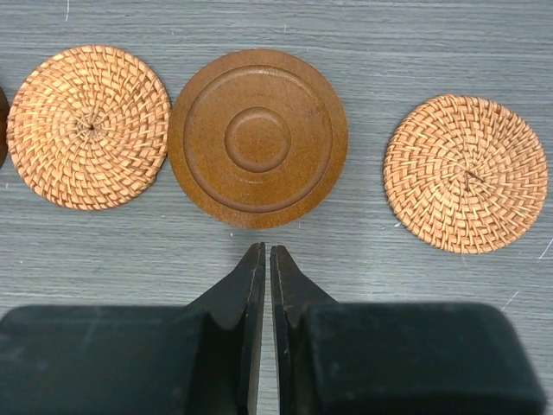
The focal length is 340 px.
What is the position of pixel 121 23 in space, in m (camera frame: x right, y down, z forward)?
(-0.099, -0.124, 0.222)

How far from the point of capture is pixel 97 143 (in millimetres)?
213

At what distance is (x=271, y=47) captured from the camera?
218 millimetres

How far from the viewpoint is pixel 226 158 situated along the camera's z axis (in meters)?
0.21

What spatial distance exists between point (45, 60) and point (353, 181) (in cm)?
21.3

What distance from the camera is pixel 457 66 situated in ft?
0.70

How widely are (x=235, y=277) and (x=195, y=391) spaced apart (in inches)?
2.27

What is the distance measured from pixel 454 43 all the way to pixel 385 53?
0.04 meters

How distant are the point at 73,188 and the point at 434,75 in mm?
240

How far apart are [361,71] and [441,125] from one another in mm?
60

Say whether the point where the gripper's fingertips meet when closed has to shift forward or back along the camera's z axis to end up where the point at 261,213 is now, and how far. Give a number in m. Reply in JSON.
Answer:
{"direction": "forward", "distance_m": 0.056}

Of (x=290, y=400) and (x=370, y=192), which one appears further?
(x=370, y=192)

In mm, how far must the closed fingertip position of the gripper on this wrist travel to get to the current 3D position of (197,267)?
79

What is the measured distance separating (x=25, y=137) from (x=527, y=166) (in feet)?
1.03

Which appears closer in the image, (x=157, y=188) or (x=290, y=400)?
(x=290, y=400)

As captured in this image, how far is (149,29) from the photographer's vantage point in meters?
0.22

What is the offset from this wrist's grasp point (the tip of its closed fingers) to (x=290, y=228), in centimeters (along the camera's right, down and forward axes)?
(1.4, -0.7, 6.3)

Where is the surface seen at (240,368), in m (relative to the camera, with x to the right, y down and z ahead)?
(-0.007, 0.033, 0.071)

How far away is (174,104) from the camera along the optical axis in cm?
21.7

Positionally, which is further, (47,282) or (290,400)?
(47,282)

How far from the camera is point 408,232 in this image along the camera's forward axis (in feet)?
0.69

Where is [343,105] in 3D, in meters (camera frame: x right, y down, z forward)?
(0.045, -0.067, 0.215)

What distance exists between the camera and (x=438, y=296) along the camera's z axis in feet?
0.68

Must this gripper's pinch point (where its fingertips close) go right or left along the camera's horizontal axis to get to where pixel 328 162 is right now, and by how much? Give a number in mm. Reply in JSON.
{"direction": "right", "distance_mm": 37}

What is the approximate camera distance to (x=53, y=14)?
22.3cm
